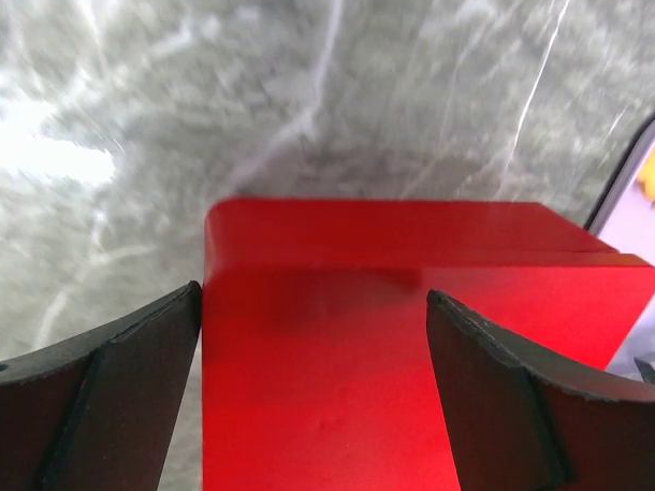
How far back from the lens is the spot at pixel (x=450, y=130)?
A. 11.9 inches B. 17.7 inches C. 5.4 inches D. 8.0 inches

D

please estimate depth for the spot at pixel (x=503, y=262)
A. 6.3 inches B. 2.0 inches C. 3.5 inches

A

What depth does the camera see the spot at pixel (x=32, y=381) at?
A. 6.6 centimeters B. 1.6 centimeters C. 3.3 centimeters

A

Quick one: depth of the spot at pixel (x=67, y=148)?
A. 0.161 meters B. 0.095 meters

A

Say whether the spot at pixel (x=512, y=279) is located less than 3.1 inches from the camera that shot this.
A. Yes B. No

B

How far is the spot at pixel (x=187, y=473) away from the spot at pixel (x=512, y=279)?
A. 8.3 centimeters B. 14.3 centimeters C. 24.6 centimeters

C

